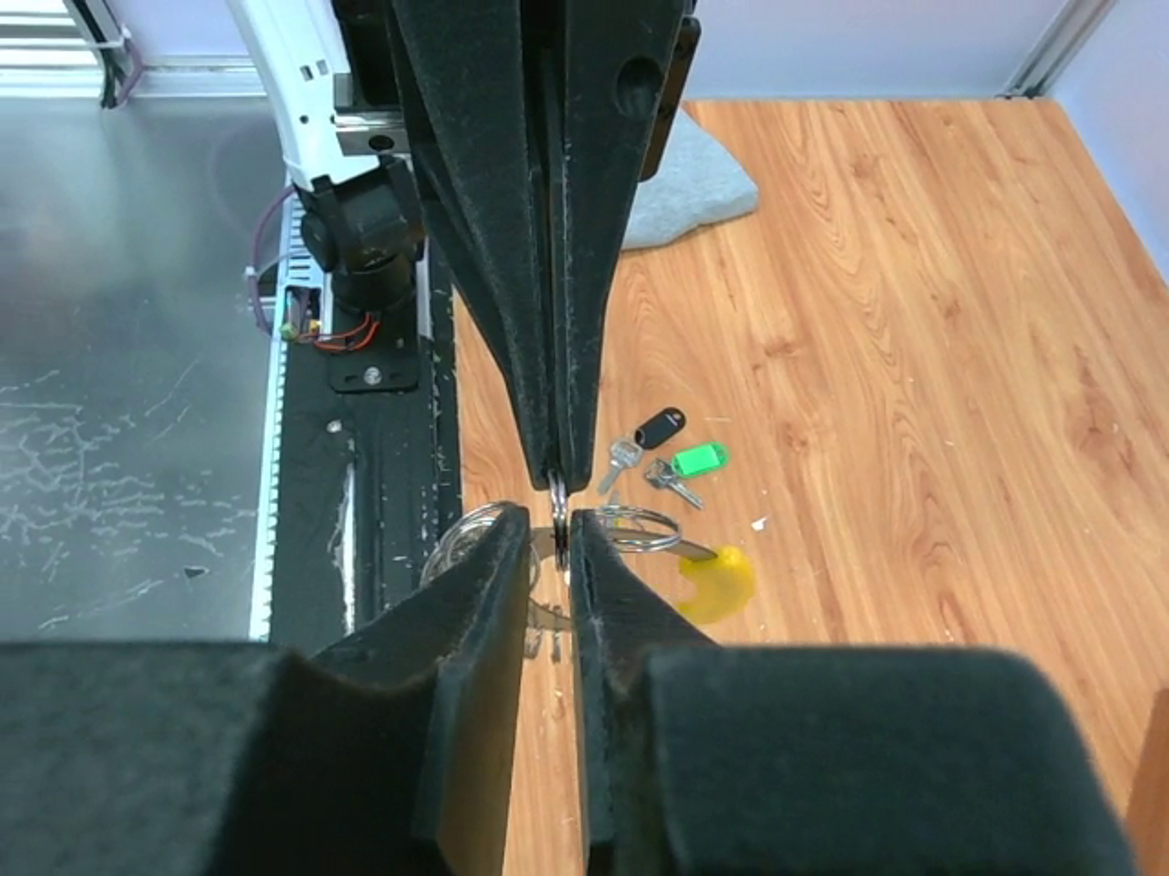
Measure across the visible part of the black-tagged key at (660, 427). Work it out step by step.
Physical size ≈ 4.7 cm
Opposite edges: (637, 444), (682, 412)
Size in the image = √((682 - 637)² + (444 - 412)²) = 55 px
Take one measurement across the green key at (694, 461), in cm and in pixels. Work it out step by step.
Physical size ≈ 4.5 cm
Opposite edges: (675, 467), (726, 452)
Size in the image = √((726 - 675)² + (467 - 452)²) = 53 px
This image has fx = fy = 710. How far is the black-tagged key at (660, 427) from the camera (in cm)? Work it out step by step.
Distance from the camera = focal length × physical size / size in the image = 710 × 4.7 / 55 = 60.7 cm
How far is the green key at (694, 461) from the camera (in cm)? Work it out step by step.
Distance from the camera = focal length × physical size / size in the image = 710 × 4.5 / 53 = 60.3 cm
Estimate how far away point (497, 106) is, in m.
0.11
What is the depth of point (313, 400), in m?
0.56
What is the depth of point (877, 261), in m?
0.69
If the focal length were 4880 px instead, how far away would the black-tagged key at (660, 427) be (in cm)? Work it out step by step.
Distance from the camera = focal length × physical size / size in the image = 4880 × 4.7 / 55 = 417.0 cm
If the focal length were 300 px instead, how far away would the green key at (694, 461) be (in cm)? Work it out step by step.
Distance from the camera = focal length × physical size / size in the image = 300 × 4.5 / 53 = 25.5 cm
